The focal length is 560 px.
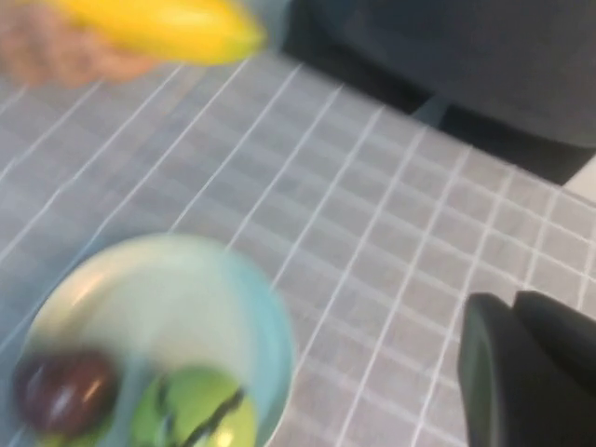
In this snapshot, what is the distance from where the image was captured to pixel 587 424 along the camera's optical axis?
0.225ft

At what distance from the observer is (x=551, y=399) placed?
0.246 feet

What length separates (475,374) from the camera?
0.369 ft

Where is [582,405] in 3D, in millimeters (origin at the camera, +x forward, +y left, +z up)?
(74, -38, -23)

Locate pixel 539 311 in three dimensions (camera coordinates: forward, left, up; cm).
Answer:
(10.6, -4.7, -1.5)

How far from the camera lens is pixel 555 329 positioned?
0.323ft

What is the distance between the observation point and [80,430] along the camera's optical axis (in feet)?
1.147

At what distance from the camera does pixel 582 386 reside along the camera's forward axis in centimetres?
7.9

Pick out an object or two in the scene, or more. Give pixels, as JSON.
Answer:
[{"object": "banana", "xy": [159, 22]}]

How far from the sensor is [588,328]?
9.9cm

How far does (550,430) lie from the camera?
6.7 cm
